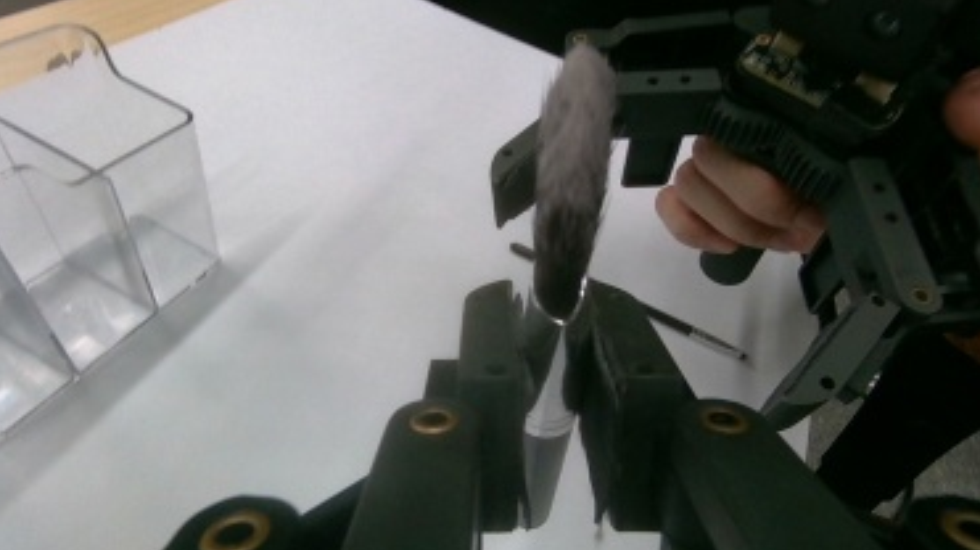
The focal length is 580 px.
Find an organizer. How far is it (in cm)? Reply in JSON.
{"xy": [72, 231], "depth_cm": 19.9}
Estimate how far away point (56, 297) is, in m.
0.207
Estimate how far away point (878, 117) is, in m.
0.160
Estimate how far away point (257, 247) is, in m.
0.300
